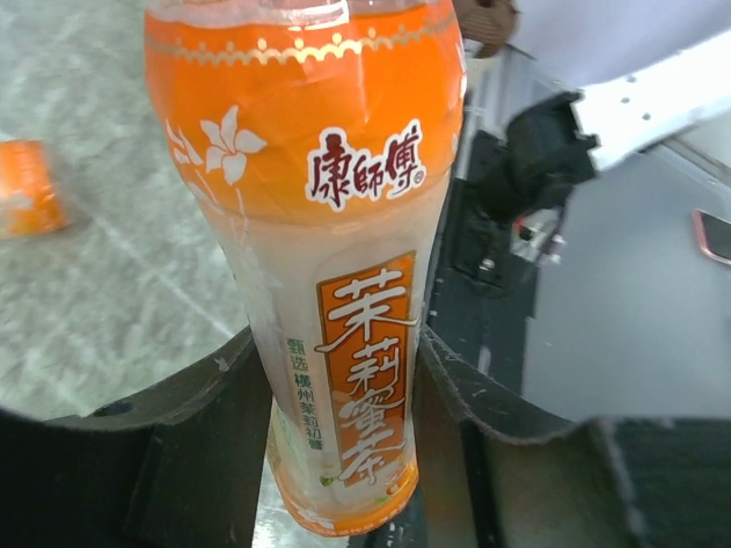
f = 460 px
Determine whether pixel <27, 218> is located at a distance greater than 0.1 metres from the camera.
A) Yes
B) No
A
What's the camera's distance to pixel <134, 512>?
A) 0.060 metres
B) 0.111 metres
A
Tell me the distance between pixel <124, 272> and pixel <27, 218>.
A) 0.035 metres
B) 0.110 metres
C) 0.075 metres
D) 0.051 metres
C
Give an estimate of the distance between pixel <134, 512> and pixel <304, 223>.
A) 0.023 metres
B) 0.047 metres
B
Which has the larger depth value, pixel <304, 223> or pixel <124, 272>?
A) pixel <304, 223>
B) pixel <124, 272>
B
